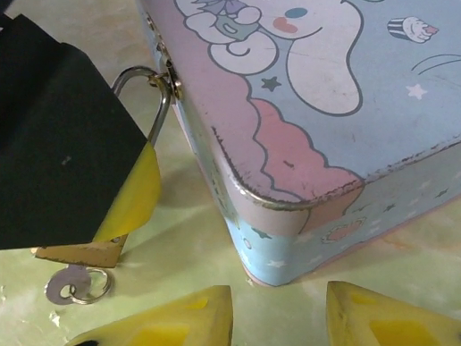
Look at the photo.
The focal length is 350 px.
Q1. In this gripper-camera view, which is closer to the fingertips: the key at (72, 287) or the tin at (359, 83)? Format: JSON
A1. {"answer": "tin"}

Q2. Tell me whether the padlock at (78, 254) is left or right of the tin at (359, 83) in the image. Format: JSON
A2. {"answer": "left"}

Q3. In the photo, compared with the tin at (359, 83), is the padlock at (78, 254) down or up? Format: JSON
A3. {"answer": "down"}

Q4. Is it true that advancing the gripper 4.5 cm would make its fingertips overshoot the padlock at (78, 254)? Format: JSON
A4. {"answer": true}

